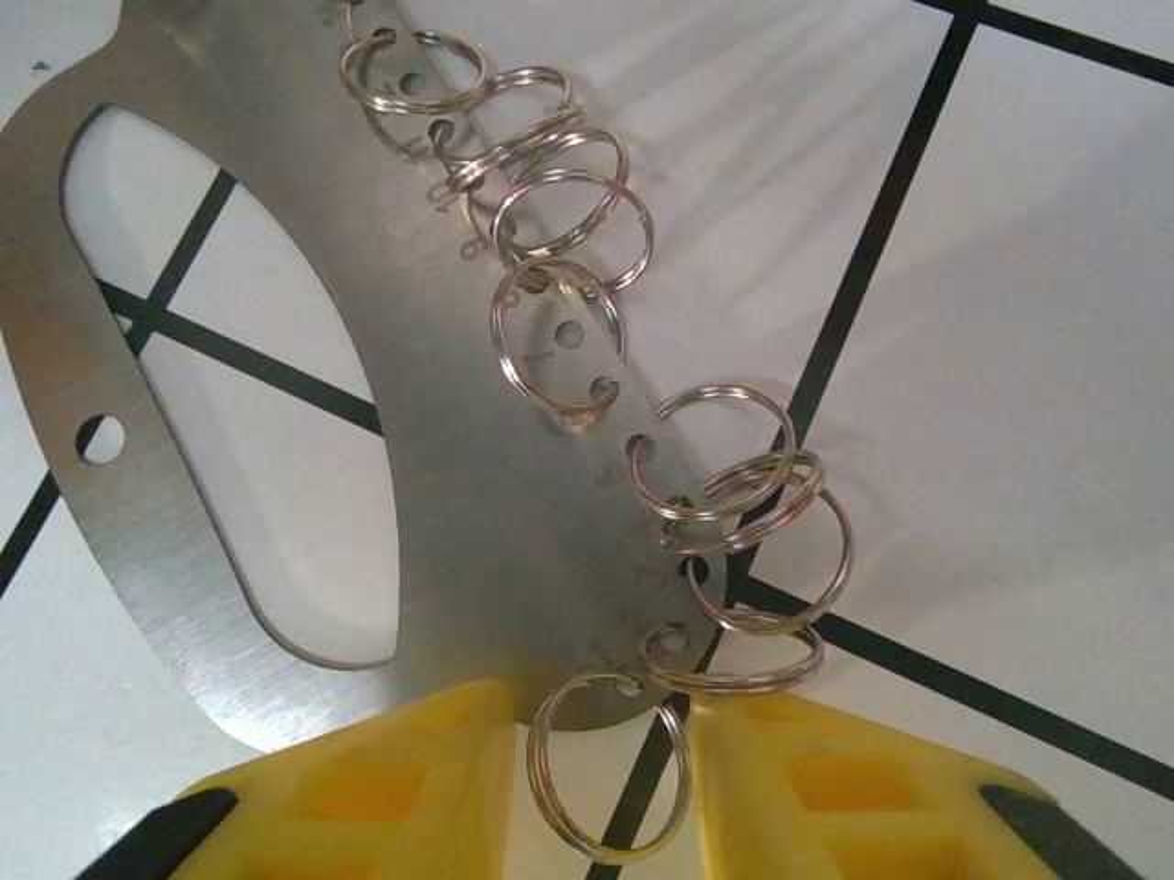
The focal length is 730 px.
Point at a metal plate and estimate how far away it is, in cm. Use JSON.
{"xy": [536, 576], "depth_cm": 10.3}
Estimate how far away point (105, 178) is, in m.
0.120
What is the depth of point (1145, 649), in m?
0.098
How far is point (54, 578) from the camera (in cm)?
10.8
